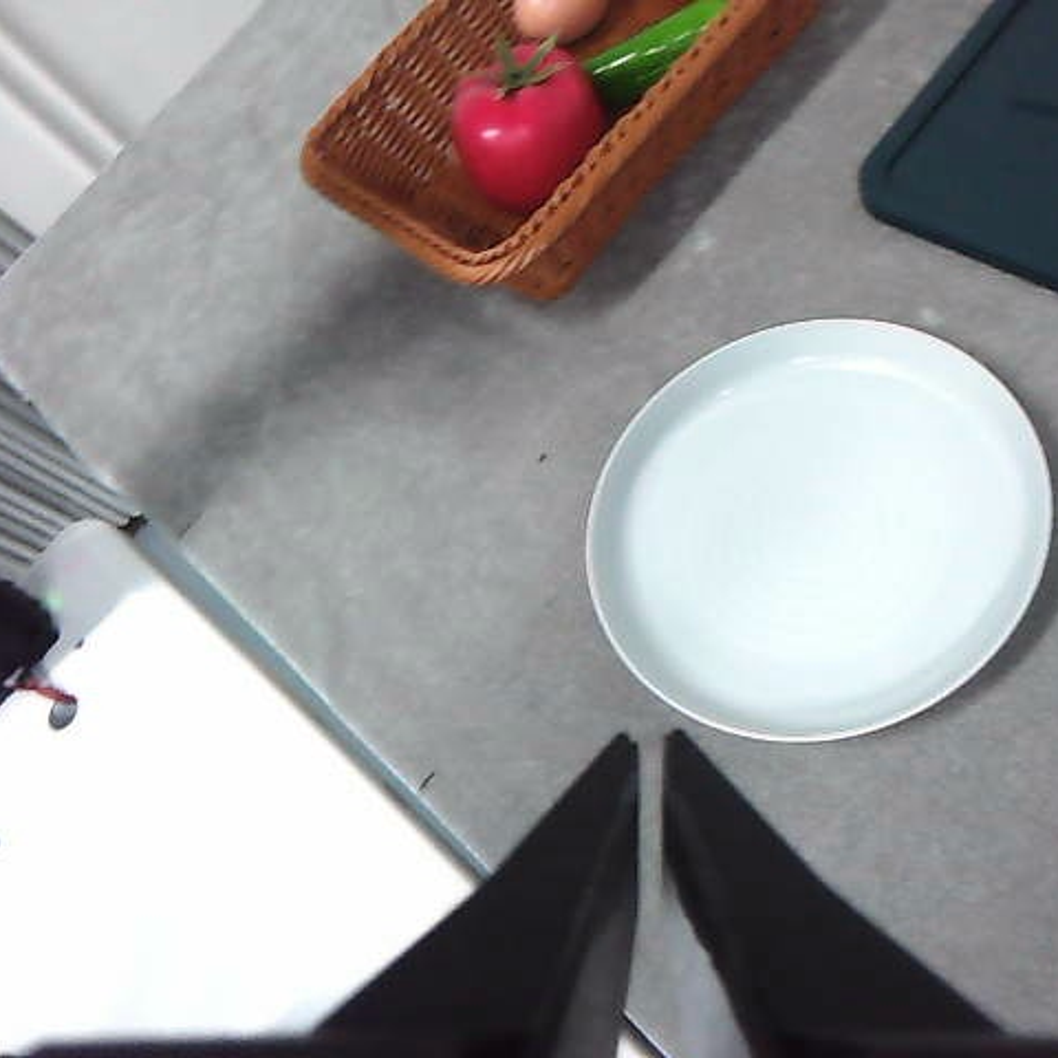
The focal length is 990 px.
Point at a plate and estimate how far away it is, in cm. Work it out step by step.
Pixel: (821, 527)
Edges: (587, 531), (1052, 531)
Span in the image = 1052 - 587 = 465 px
Actual span: about 18.5 cm
Depth = focal length * actual span / span in the image = 990 * 18.5 / 465 = 39.4 cm
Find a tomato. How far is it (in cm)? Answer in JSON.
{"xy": [523, 124], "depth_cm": 46.4}
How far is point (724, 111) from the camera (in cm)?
52.6
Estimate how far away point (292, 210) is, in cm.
63.3
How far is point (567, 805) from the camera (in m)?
0.101
